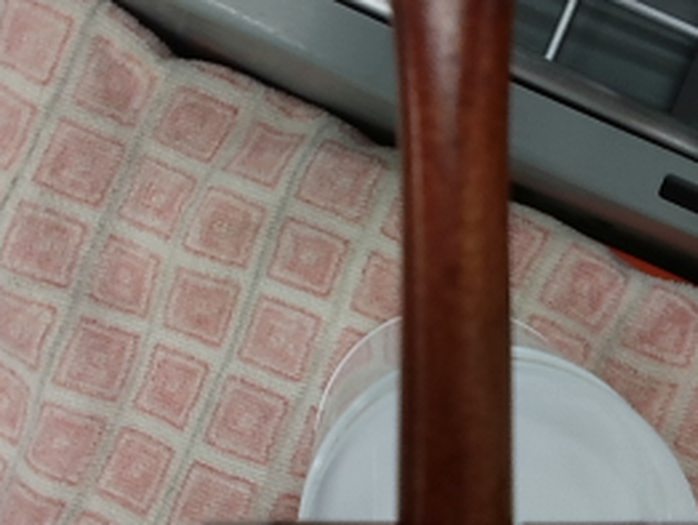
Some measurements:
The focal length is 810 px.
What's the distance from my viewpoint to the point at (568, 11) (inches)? Somewhere near 10.2 inches.
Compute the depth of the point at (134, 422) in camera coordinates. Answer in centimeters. Roughly 21.4 centimeters from the viewpoint.
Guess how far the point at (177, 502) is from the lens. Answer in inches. Roughly 8.2 inches.
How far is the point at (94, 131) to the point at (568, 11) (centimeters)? approx 15.1 centimeters
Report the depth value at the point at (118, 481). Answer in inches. It's about 8.3 inches away.
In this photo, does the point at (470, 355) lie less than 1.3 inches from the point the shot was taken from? no
